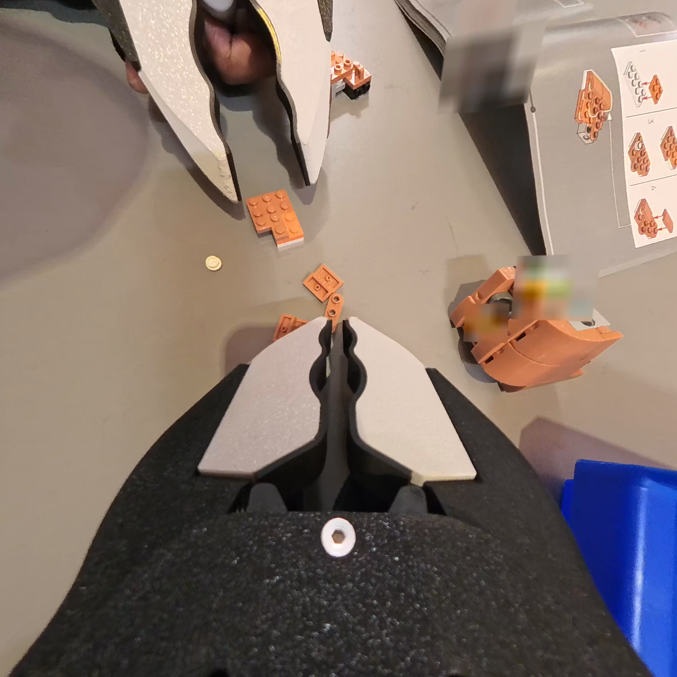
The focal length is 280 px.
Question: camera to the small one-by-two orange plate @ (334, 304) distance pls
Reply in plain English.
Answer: In this image, the depth of the small one-by-two orange plate @ (334, 304) is roughly 158 millimetres.

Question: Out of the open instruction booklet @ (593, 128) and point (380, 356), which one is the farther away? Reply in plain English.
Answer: Between the open instruction booklet @ (593, 128) and point (380, 356), the more distant from the lens is the open instruction booklet @ (593, 128).

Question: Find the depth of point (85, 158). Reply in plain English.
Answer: The photo places point (85, 158) at a depth of 168 millimetres.

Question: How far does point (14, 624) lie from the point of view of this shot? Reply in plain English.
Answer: The camera's distance to point (14, 624) comes out to 114 millimetres.

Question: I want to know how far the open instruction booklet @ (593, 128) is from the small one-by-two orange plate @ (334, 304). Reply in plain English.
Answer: Going straight from the open instruction booklet @ (593, 128) to the small one-by-two orange plate @ (334, 304) covers 185 millimetres.

